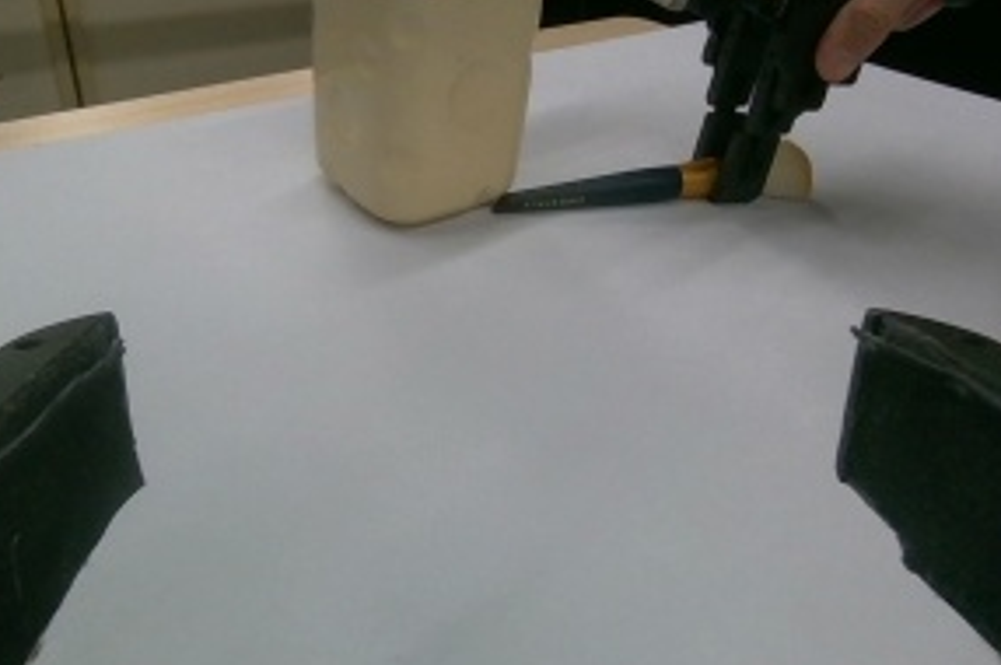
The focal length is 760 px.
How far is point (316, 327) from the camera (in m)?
0.289
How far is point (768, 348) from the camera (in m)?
0.292
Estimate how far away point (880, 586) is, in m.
0.206
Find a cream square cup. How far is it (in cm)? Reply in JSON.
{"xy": [421, 47], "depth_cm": 29.9}
